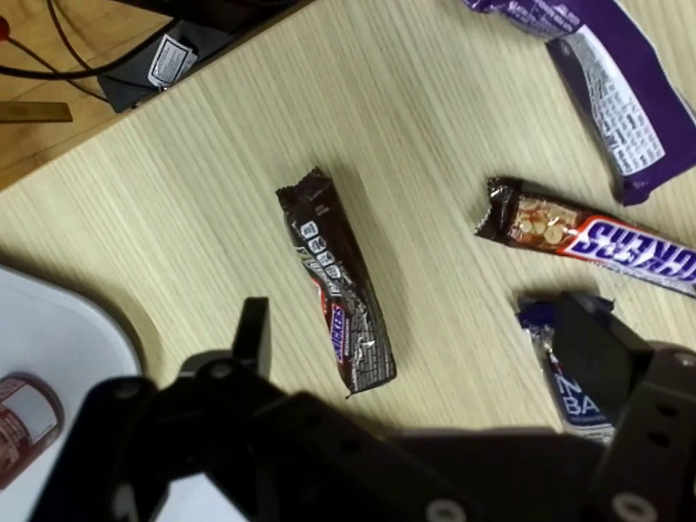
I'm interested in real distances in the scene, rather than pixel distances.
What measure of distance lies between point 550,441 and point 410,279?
20.3 cm

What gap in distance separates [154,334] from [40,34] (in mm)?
979

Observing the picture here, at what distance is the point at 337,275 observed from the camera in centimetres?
26.9

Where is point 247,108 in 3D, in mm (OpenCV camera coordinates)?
(-54, -82, 279)

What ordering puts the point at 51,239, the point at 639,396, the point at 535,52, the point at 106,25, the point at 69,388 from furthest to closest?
the point at 106,25 > the point at 69,388 > the point at 51,239 > the point at 535,52 > the point at 639,396

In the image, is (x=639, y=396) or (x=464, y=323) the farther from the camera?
(x=464, y=323)

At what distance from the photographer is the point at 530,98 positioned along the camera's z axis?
0.261m

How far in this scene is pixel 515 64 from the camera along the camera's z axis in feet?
0.846

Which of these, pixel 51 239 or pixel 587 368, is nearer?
pixel 587 368

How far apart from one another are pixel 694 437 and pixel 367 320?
19.4 cm

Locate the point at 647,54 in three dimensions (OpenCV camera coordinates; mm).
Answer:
(119, -82, 219)

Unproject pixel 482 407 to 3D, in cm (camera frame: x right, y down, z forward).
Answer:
(7.8, 8.5, 31.5)

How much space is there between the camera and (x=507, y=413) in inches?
12.34

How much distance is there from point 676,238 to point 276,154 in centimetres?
20.6

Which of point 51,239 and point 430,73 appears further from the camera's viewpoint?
point 51,239

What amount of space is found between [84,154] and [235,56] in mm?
108

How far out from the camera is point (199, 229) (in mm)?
304

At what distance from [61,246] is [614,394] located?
1.016 feet

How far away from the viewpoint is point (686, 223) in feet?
0.886

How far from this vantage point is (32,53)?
1027mm

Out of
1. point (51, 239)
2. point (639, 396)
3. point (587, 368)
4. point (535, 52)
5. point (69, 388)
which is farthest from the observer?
point (69, 388)

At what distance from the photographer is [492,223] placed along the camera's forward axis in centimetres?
26.6

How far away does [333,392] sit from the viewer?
325mm
